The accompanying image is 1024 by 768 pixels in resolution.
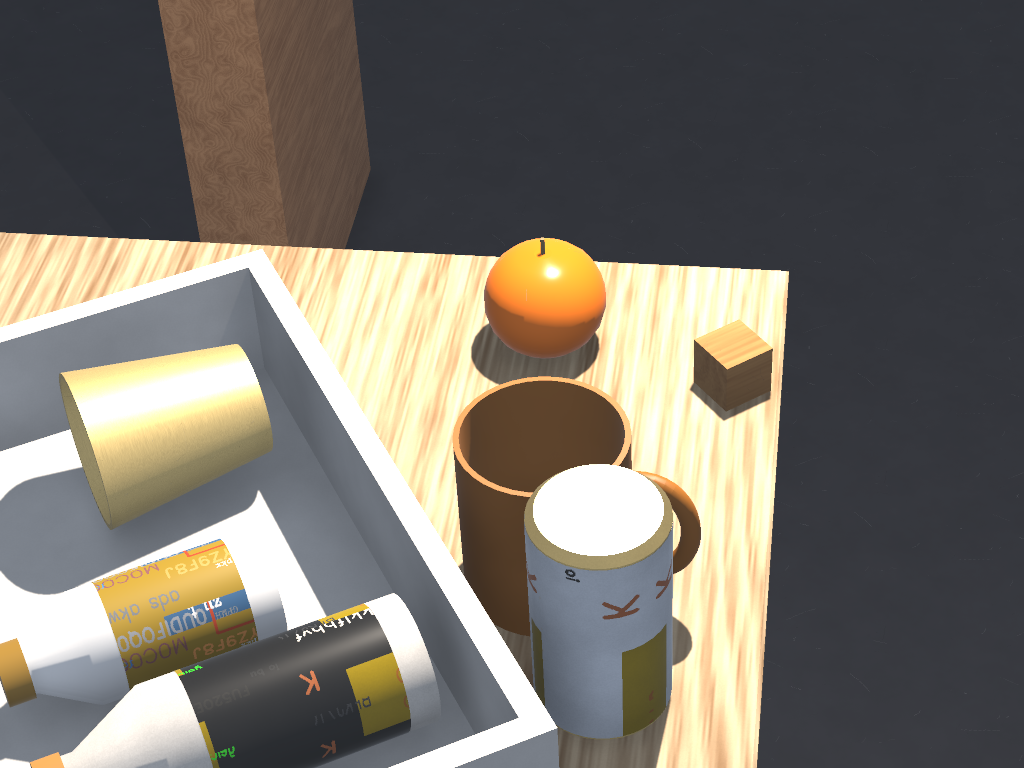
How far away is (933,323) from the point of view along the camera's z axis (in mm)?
2561

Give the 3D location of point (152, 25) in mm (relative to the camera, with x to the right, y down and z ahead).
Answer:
(-536, -535, 3165)

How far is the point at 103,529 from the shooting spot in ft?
3.650

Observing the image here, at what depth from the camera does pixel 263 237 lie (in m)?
2.418

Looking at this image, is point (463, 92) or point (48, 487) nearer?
point (48, 487)

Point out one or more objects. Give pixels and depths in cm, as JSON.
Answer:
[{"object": "bottle", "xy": [146, 623], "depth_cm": 99.2}, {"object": "cup", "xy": [164, 426], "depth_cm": 107.1}]

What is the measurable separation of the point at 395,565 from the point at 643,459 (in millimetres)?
166

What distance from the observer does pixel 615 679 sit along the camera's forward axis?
3.159 feet

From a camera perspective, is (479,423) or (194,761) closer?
(194,761)

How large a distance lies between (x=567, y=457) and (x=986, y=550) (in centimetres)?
129.6

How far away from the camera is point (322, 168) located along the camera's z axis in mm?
2569

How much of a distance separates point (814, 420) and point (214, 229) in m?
0.721

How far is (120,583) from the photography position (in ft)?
3.290

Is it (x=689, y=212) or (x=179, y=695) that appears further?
(x=689, y=212)

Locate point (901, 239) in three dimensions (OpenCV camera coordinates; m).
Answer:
(0.493, -0.183, 2.689)

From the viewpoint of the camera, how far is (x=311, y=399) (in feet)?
3.644

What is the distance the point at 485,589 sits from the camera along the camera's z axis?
104.1 cm

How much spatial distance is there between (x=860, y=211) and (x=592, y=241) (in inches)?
13.76
